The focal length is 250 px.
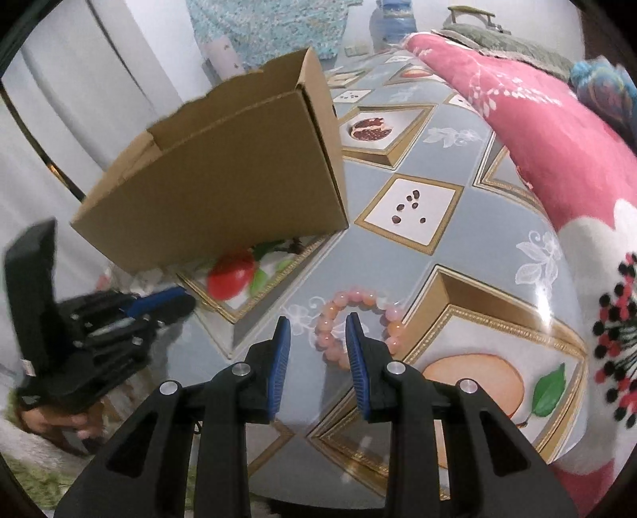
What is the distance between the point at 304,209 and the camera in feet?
0.552

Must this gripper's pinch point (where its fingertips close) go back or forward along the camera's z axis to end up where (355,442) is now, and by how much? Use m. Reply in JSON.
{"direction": "back", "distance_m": 0.023}

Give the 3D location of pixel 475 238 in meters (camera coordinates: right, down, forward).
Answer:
(0.107, -0.017, 0.137)

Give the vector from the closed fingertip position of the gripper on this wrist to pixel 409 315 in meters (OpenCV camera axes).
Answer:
(0.054, -0.006, 0.006)

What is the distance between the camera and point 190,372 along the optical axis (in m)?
0.160

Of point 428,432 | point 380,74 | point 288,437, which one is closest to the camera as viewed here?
point 428,432

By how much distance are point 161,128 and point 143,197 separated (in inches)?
9.92

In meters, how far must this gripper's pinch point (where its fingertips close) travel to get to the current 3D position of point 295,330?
0.031

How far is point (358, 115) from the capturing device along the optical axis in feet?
0.943

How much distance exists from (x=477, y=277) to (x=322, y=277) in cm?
10.4

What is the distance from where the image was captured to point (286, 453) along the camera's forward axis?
112 mm

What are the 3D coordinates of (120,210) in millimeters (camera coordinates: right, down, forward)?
(-166, -46, 157)

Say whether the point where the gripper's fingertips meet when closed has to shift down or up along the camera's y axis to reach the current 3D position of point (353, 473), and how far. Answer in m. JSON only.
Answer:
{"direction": "down", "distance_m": 0.078}

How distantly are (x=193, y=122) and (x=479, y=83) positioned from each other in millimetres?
441

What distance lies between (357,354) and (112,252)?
0.953ft

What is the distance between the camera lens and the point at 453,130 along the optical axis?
7.59 inches

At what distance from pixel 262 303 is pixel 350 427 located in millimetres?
105

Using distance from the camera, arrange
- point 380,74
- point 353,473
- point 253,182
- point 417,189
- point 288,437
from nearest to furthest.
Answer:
point 353,473
point 288,437
point 253,182
point 417,189
point 380,74

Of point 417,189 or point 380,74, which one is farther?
point 380,74

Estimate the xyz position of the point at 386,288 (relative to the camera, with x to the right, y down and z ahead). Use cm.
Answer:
(4.5, 1.6, 15.0)

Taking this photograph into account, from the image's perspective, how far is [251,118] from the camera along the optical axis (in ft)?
0.351

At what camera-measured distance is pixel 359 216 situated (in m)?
0.190

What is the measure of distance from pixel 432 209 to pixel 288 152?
0.112 m

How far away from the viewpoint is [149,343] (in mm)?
130

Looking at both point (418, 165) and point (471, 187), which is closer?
point (471, 187)

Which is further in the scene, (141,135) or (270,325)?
(141,135)

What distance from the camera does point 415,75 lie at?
0.290 metres
